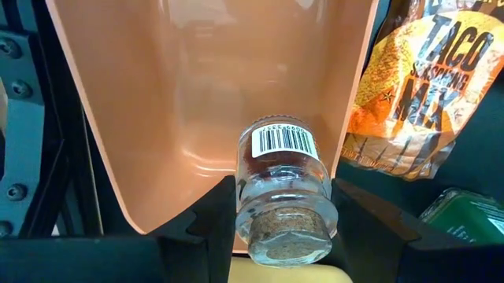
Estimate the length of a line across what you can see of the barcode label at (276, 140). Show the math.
Physical size ≈ 2.6 cm
Edges: (252, 140), (313, 141)
Size in pixels = sqrt((313 - 252)^2 + (141 - 140)^2) = 61 px
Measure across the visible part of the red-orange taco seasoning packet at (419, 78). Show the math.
Physical size ≈ 6.4 cm
Edges: (370, 59), (480, 102)
Size in pixels = sqrt((480 - 370)^2 + (102 - 59)^2) = 118 px
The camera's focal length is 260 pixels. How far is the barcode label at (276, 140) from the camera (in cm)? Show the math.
Depth = focal length * physical size / size in pixels = 260 * 2.6 / 61 = 11.1 cm
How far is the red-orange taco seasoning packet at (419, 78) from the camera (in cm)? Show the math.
Depth = focal length * physical size / size in pixels = 260 * 6.4 / 118 = 14.1 cm
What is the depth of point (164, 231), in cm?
6.1
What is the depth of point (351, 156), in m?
0.154
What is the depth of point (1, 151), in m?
0.153
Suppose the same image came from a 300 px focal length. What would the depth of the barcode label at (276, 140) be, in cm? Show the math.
Depth = focal length * physical size / size in pixels = 300 * 2.6 / 61 = 12.8 cm
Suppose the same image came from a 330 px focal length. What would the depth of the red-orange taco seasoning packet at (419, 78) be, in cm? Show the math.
Depth = focal length * physical size / size in pixels = 330 * 6.4 / 118 = 17.9 cm
